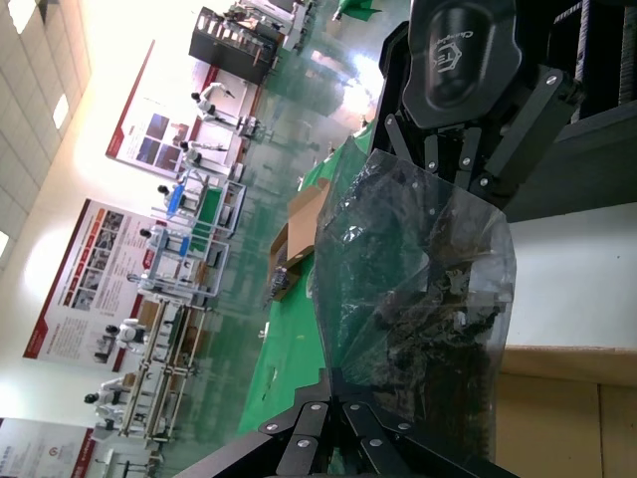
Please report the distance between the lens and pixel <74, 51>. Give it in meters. Somewhere near 5.965 meters.
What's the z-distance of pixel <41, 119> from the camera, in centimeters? Pixel <41, 119> sits about 569.4 centimeters away.
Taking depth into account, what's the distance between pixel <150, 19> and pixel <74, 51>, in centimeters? My estimate is 145.8 centimeters.
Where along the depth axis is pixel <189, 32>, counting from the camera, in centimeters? I'd estimate 690.5 centimeters.
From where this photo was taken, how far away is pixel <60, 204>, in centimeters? Looks like 638.3 centimeters.
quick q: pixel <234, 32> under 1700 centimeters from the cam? yes
